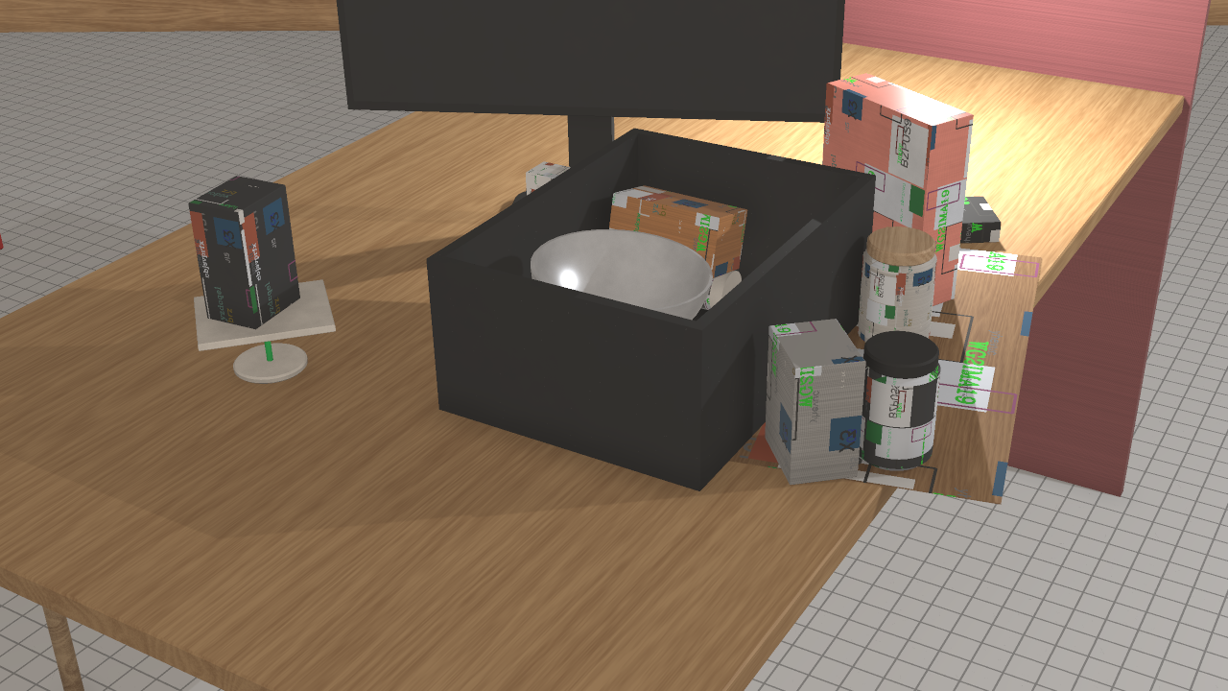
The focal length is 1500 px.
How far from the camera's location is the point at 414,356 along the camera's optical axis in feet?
5.329

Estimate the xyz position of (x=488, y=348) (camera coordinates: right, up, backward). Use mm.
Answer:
(-121, -3, -1450)

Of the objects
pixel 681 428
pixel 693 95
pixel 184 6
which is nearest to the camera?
pixel 681 428

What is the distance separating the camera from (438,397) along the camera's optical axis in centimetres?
151.7

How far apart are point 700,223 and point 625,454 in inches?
12.57

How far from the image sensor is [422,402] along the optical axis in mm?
1539

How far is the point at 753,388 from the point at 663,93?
51.3 centimetres

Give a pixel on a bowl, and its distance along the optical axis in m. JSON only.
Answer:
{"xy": [626, 269], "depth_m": 1.561}

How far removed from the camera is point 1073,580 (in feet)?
8.048

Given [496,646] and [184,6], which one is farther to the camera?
[184,6]

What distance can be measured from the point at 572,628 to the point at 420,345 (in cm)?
51.5

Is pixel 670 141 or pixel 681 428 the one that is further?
pixel 670 141

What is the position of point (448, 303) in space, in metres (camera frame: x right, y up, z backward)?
(-0.161, 0.041, -1.452)

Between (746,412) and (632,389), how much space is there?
0.431 ft

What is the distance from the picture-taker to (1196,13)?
7.350ft

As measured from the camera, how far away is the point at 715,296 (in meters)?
1.662

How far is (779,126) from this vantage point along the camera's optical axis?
221.7 cm

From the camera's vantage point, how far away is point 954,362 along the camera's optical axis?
1.591m
